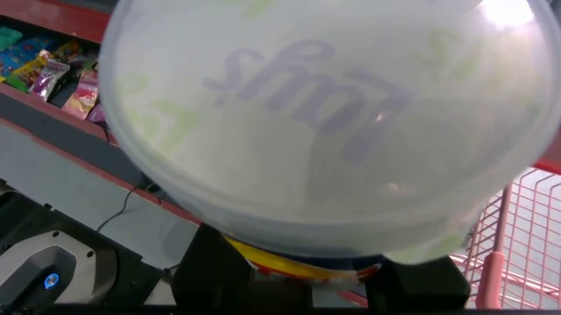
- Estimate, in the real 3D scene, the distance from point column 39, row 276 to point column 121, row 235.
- Just about 37.6 in.
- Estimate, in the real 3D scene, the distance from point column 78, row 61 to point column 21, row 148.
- Just about 29.8 in.
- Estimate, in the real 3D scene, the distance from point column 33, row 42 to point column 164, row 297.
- Just about 45.1 in.
